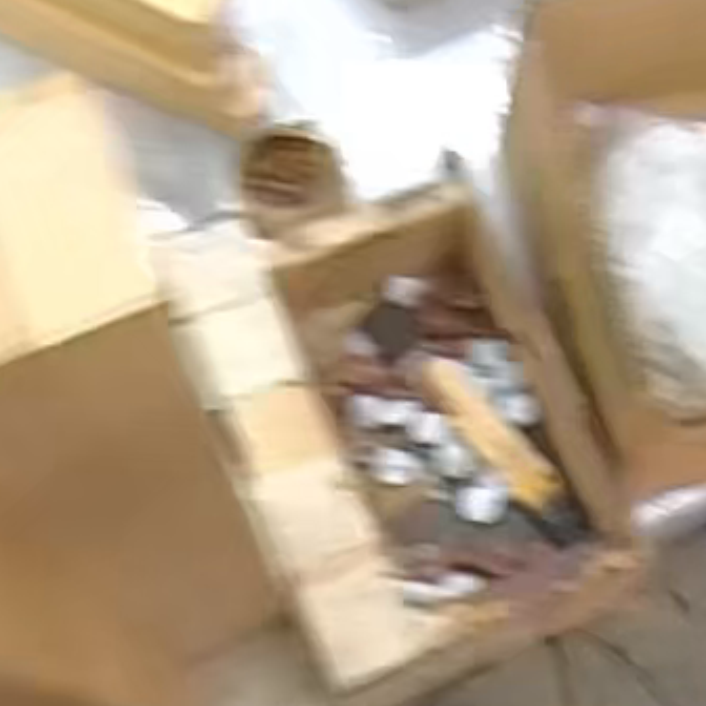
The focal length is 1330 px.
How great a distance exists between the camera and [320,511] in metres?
0.608

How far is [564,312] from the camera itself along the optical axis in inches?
25.71

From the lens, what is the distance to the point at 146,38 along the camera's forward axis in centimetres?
74.7

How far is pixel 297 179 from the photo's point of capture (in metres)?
0.698

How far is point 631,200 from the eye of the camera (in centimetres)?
69.7

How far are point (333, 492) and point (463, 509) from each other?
91 mm

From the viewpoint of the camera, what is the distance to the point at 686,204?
668 mm

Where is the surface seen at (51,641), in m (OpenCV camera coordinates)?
(-0.069, 0.067, 0.314)

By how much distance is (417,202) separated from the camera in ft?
2.239

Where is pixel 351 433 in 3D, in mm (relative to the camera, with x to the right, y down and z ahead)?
(0, 41, 687)

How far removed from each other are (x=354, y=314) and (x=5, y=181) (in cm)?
49.2

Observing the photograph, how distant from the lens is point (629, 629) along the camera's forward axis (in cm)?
148.3

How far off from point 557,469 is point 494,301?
0.317 feet

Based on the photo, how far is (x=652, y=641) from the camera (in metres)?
1.476

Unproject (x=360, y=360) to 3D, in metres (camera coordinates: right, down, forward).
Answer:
(0.004, 0.004, 0.699)
